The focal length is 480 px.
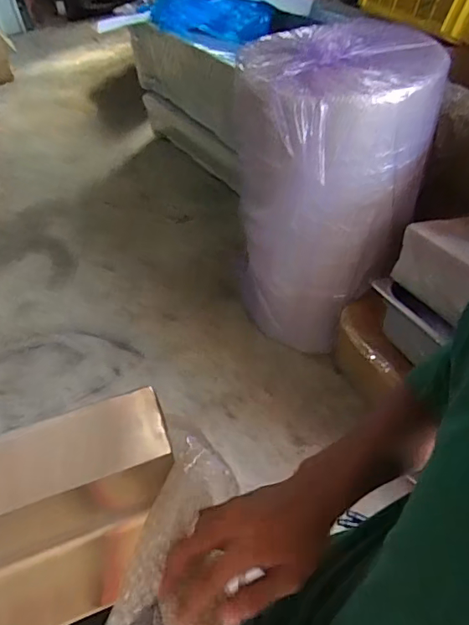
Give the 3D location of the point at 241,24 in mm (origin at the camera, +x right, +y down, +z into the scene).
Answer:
(31, -1261, 2117)

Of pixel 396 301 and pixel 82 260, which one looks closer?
pixel 396 301

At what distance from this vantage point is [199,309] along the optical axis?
2.087 meters

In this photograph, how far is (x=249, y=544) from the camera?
1.274 feet

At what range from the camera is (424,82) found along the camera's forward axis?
116.7cm

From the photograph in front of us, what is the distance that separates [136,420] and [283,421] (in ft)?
4.519

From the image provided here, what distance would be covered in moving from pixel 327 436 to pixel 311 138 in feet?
3.445

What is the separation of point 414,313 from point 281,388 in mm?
636

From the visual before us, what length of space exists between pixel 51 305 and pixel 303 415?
118.8cm

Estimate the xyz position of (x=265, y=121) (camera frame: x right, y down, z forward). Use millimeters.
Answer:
(75, -466, 1183)

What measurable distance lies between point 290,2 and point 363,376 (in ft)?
5.211

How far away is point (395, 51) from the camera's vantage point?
124.6cm

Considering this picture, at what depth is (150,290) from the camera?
2.119 meters

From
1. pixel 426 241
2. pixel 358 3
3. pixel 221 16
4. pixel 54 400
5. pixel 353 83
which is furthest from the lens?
pixel 221 16

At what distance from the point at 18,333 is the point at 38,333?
0.095 metres

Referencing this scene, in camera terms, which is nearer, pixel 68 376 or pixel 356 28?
pixel 356 28

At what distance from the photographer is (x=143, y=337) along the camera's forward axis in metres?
1.908

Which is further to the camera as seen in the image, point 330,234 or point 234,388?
point 234,388

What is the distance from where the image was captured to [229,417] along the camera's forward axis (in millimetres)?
1706

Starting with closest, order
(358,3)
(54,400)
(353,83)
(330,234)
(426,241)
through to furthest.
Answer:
(353,83)
(426,241)
(330,234)
(54,400)
(358,3)

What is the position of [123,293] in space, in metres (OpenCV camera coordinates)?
(-0.480, -0.082, 2.091)

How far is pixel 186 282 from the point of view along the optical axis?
2165 millimetres

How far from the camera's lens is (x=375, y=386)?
5.578ft
